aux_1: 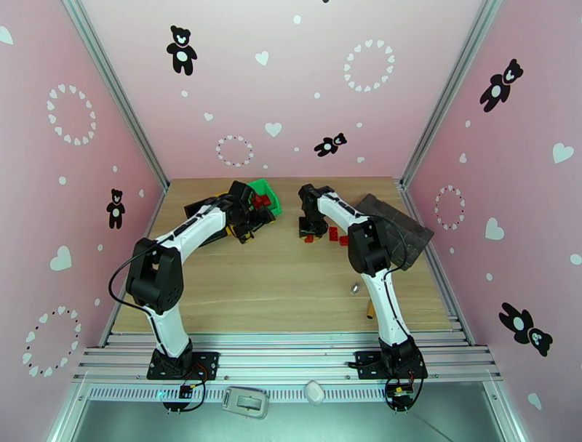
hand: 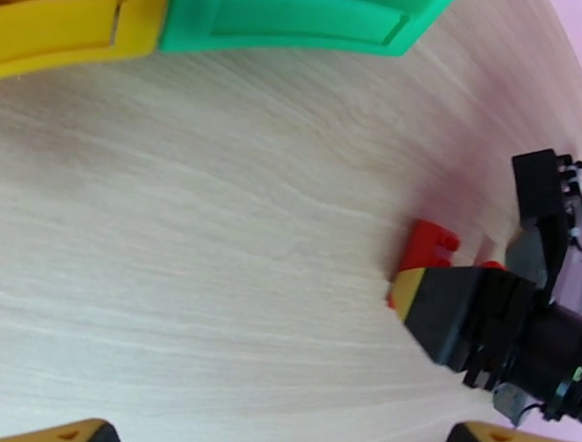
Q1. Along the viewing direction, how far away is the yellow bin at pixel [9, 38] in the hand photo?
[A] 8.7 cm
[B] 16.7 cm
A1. A

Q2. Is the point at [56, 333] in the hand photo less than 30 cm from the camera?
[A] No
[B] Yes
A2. B

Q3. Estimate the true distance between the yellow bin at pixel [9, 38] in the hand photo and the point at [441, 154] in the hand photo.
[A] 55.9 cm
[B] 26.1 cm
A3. B

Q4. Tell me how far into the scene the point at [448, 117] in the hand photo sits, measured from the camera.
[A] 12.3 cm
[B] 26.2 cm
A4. B

